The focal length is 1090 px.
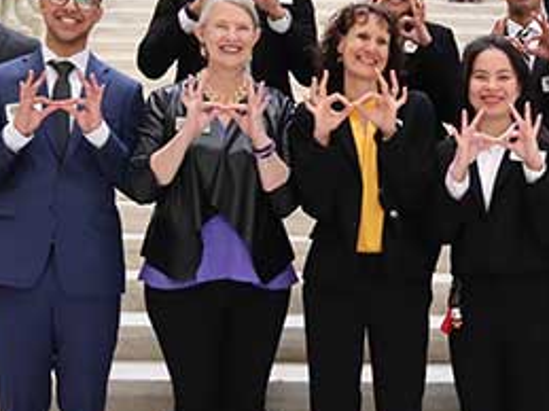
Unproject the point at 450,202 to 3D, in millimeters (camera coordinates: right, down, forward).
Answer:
(513, -10, 3160)

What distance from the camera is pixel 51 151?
325 cm

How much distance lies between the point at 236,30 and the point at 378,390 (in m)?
1.15

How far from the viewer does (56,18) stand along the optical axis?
10.6 feet

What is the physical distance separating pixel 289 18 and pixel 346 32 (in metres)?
0.57

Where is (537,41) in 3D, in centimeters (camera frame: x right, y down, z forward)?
(90, -56, 367)

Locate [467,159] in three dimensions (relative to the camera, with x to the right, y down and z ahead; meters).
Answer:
(0.55, -0.13, 3.07)

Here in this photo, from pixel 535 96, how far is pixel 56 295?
1732 mm

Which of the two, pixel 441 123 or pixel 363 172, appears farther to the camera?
pixel 441 123

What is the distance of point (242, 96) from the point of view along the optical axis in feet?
10.5

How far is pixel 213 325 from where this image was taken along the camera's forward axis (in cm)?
321

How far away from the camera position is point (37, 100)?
10.1ft

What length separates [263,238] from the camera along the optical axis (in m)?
3.21

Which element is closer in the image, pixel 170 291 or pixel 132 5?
pixel 170 291

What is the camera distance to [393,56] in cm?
330

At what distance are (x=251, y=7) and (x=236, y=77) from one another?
211mm

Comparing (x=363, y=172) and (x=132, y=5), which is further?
(x=132, y=5)

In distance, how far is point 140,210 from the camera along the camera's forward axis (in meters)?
5.25

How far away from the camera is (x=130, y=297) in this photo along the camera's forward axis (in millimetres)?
4676

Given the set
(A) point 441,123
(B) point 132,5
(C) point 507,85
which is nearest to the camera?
(C) point 507,85

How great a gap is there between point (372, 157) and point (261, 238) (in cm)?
40

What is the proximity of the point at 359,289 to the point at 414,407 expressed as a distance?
1.30ft

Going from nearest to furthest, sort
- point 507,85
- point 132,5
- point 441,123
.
point 507,85 → point 441,123 → point 132,5
